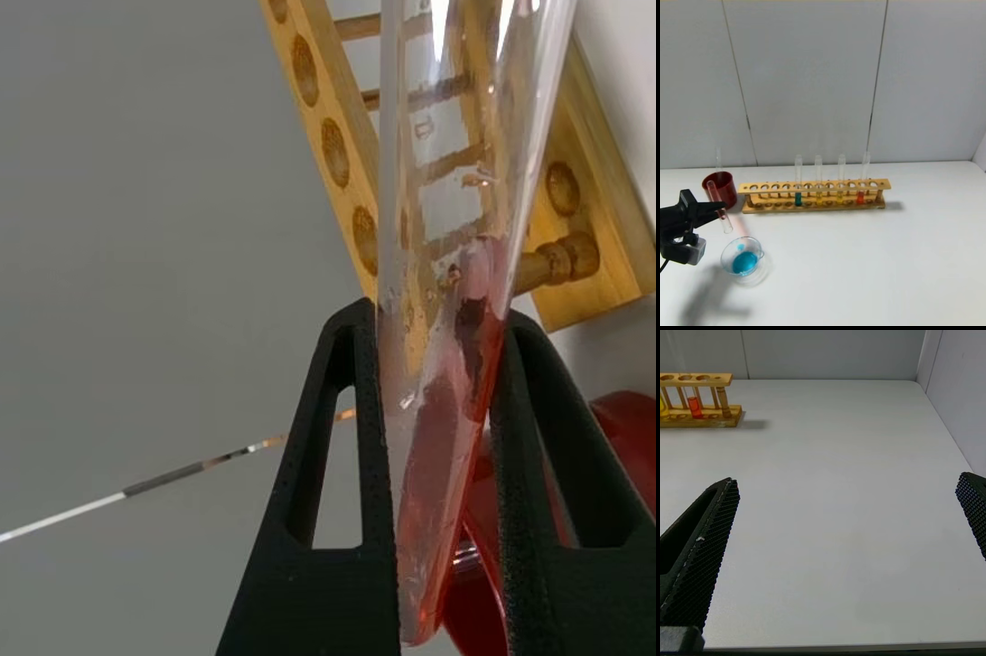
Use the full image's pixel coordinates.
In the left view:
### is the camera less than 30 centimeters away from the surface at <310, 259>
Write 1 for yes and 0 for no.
0

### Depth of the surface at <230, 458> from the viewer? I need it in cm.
Maybe 41.5 centimeters.

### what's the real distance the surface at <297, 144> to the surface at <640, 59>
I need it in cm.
They're about 26.9 centimeters apart.

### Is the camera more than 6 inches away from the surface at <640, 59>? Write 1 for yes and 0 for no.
1

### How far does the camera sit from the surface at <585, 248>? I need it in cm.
Looks like 23.8 centimeters.

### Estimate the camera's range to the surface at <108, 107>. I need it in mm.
438 millimeters.

